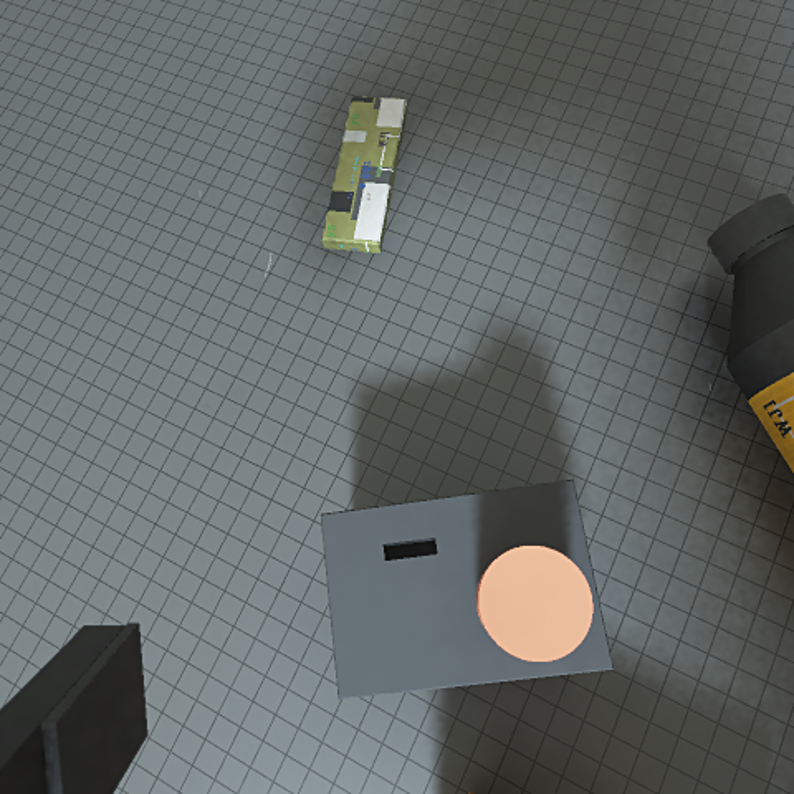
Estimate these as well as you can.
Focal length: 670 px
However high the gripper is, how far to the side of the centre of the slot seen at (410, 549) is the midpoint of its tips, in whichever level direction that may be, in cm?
3.1
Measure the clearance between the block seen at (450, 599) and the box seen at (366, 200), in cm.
12.0
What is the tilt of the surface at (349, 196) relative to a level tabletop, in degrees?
0
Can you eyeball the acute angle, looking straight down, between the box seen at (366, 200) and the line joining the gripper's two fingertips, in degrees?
80
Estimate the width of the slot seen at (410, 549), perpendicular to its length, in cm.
0.5
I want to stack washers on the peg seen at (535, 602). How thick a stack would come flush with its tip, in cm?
3.4
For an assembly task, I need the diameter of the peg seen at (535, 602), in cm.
2.7
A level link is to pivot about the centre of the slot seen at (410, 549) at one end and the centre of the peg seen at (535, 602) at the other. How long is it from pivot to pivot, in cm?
3.6
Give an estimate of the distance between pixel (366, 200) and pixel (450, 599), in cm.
18.1
